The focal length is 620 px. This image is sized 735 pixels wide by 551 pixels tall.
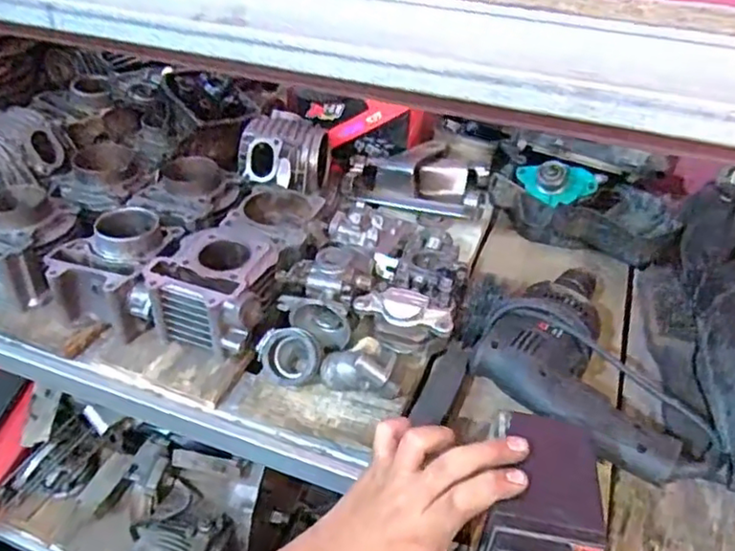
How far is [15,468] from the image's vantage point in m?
1.087

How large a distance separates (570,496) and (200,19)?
1.137 ft

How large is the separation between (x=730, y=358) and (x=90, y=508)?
1026 mm

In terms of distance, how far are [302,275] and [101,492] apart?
72.5 cm

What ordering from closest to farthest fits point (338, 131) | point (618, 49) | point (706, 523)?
point (618, 49) → point (706, 523) → point (338, 131)

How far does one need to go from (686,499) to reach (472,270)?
1.085 ft

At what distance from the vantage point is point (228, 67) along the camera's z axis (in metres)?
0.914

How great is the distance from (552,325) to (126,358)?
16.55 inches

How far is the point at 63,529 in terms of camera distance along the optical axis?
1.069 m

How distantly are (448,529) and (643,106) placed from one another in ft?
0.932

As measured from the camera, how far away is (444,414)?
54.4 centimetres

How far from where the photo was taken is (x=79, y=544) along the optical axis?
1.062 m

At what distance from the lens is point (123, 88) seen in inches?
33.99

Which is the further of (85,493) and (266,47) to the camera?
(85,493)

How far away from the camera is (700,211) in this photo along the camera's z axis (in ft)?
2.161

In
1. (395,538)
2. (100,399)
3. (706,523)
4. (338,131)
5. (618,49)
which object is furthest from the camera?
(100,399)

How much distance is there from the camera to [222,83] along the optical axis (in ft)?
2.721

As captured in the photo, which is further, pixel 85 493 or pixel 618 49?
pixel 85 493

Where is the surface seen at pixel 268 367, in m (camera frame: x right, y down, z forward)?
(-0.093, 0.087, 0.587)

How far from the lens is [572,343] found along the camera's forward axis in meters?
0.574

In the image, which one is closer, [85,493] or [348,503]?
[348,503]

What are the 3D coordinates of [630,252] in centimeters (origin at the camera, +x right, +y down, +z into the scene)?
(29.8, -2.7, 70.8)

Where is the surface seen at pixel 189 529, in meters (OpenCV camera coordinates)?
(-0.249, 0.354, 0.869)
